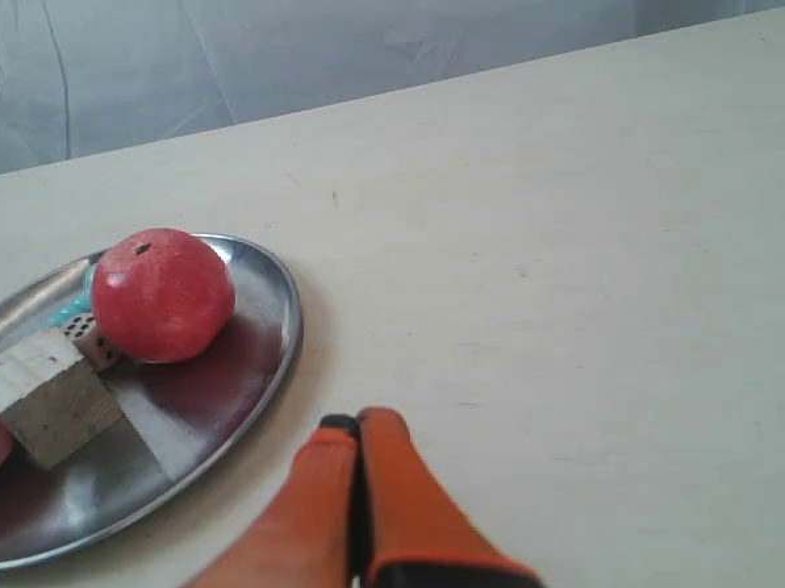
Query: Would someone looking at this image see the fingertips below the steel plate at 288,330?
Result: yes
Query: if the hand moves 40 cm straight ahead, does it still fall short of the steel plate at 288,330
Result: no
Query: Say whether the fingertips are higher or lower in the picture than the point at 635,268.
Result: lower
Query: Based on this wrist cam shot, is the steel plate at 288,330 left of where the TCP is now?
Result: yes
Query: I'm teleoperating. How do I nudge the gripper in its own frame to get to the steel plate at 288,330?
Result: left 4.2 cm / down 9.2 cm / forward 26.8 cm
